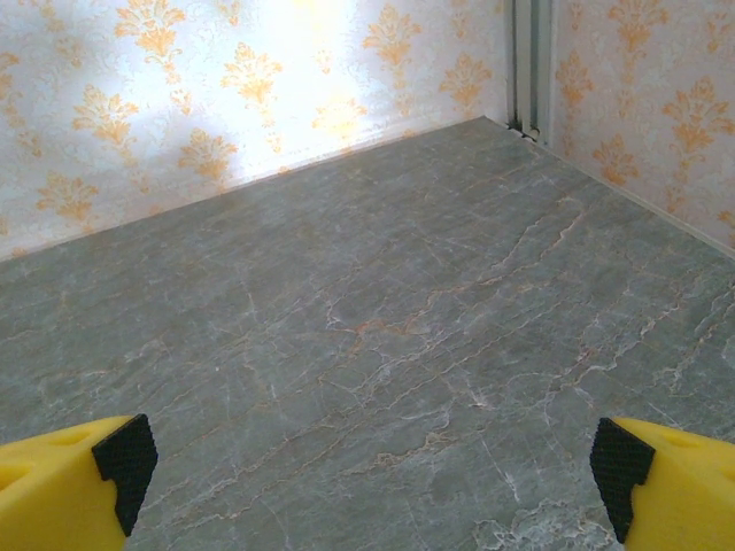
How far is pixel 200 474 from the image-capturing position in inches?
8.18

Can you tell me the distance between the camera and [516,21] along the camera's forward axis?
455mm

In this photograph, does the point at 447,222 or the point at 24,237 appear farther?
the point at 24,237

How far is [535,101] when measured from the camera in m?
0.48

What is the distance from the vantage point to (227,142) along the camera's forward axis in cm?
45.8

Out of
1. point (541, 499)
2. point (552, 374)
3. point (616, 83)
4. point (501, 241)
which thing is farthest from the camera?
point (616, 83)

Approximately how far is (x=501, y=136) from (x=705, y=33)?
0.18 meters

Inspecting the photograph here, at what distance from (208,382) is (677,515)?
23.3 centimetres

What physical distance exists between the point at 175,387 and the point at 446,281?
0.17 metres

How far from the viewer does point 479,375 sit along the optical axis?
8.76 inches

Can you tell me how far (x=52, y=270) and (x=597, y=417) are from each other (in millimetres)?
447

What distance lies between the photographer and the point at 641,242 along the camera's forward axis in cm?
27.8

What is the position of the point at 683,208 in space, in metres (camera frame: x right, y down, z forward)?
(0.252, -0.051, 0.360)

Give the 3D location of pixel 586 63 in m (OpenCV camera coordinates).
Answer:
(0.199, -0.193, 0.413)

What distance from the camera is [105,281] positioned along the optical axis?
0.37 m

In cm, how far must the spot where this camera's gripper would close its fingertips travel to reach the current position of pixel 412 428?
12.0

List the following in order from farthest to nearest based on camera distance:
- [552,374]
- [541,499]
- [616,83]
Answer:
[616,83] → [552,374] → [541,499]

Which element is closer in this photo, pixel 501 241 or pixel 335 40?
pixel 501 241

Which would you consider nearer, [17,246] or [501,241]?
[501,241]

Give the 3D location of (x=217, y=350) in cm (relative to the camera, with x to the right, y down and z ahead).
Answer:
(-9.4, 4.8, 27.4)

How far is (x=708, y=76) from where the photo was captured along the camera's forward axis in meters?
0.30

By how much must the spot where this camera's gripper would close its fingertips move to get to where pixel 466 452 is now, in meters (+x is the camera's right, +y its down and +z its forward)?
(0.040, 0.043, 0.098)

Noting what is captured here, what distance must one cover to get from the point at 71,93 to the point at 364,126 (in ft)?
0.91

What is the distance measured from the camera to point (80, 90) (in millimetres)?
401

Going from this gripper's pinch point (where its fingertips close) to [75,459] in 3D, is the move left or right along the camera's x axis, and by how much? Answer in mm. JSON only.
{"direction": "left", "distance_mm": 49}

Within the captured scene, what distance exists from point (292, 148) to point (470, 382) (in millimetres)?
345

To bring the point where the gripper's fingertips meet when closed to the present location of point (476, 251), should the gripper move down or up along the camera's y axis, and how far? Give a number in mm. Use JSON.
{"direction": "up", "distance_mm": 49}
